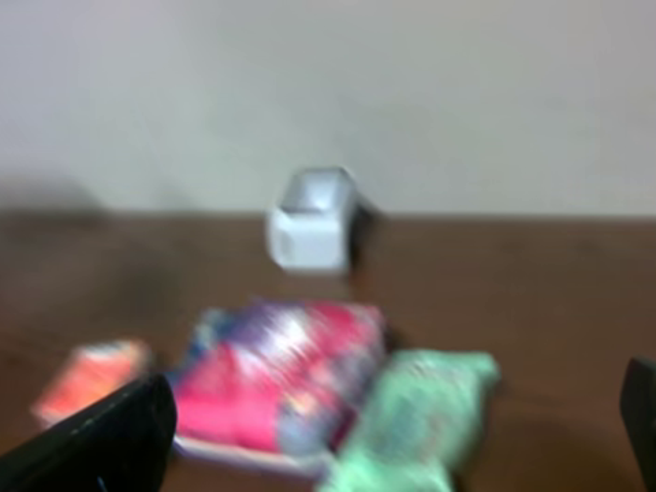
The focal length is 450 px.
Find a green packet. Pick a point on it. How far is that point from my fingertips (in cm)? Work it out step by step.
Where the fingertips would meet: at (387, 407), depth ≈ 9.5 cm
Green packet: at (409, 443), depth ≈ 26.1 cm
Forward = object depth - fingertip depth = 26.1 - 9.5 = 16.6 cm
Right of the fingertips ≈ 1.3 cm
Down from the fingertips ≈ 8.3 cm
Straight-line distance = sqrt(forward^2 + right^2 + down^2) = sqrt(16.6^2 + 1.3^2 + 8.3^2) = 18.6 cm
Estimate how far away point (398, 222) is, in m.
0.61
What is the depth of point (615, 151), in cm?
53.2
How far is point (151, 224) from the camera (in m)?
0.68
